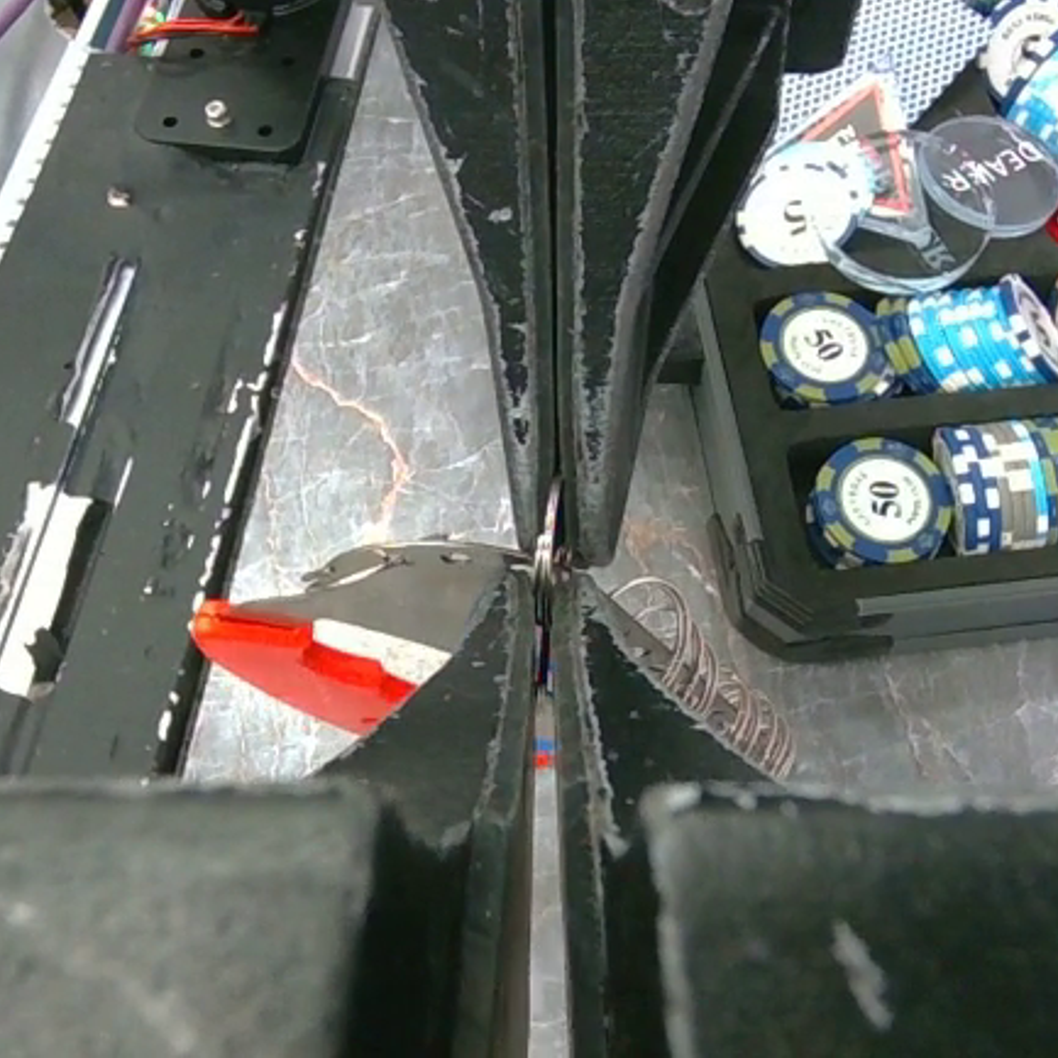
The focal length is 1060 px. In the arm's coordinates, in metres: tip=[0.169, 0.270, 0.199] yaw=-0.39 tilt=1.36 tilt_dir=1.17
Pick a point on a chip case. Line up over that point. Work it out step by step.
Chip case: at (1042, 582)
Where the gripper would land: (533, 817)
Offset right in the image ≈ 0.143 m
Offset up in the image ≈ 0.055 m
Image right, in the arm's axes = (cos(yaw), sin(yaw)) = (cos(-0.39), sin(-0.39)) = (0.925, -0.380)
Image up, in the arm's axes = (-sin(yaw), cos(yaw)) = (0.380, 0.925)
Move = offset right * image right + offset up * image up = 0.143 * (0.925, -0.380) + 0.055 * (0.380, 0.925) = (0.153, -0.003) m
New position = tip + move = (0.169, 0.270) + (0.153, -0.003) = (0.322, 0.267) m
Distance to move = sqrt(0.153^2 + (-0.003)^2) = 0.153 m
Lined up before moving (within 0.02 m)? 0.153 >= 0.02, so no
